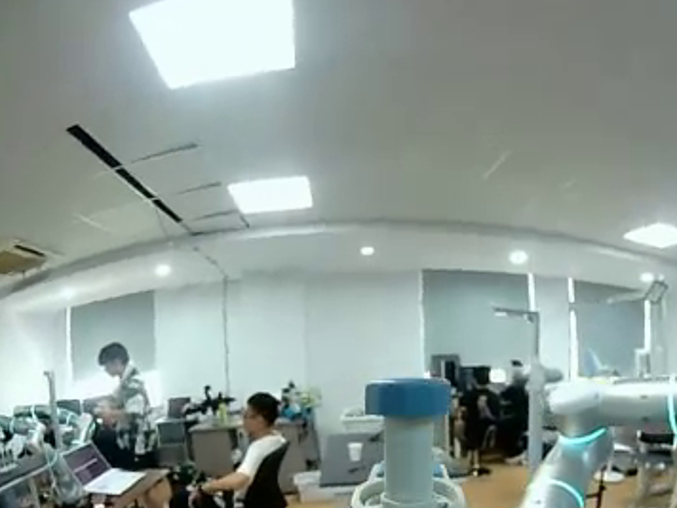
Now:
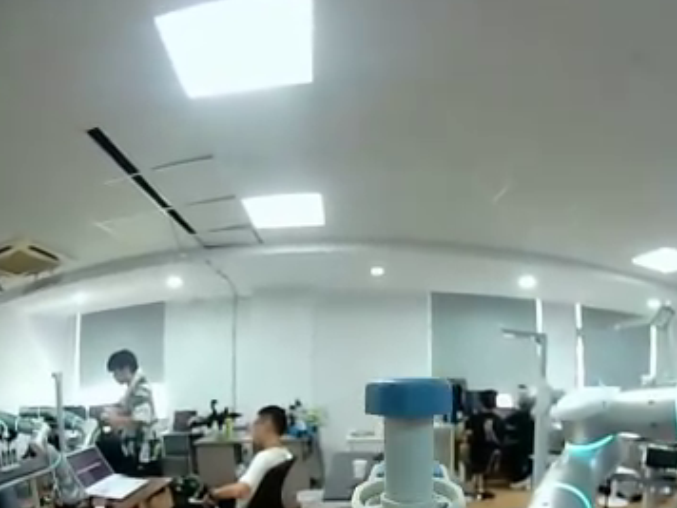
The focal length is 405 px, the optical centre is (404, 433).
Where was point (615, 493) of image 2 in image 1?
[610, 468]
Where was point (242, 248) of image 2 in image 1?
[230, 233]
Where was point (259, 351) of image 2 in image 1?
[251, 334]
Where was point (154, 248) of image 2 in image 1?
[141, 238]
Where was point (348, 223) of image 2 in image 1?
[336, 205]
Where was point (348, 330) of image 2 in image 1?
[340, 310]
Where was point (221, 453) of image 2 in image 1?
[217, 439]
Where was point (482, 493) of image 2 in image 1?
[478, 469]
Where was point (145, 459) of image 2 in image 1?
[141, 450]
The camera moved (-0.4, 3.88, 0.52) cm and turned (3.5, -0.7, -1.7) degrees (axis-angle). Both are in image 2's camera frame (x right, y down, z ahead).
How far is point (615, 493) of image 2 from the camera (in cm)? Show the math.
Match in image 1: (610, 468)
Lens distortion: too large to triangulate
Estimated depth ≈ 418.5 cm
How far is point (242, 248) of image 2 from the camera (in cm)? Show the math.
Match in image 1: (230, 233)
Lens distortion: too large to triangulate
Estimated depth ≈ 329.4 cm
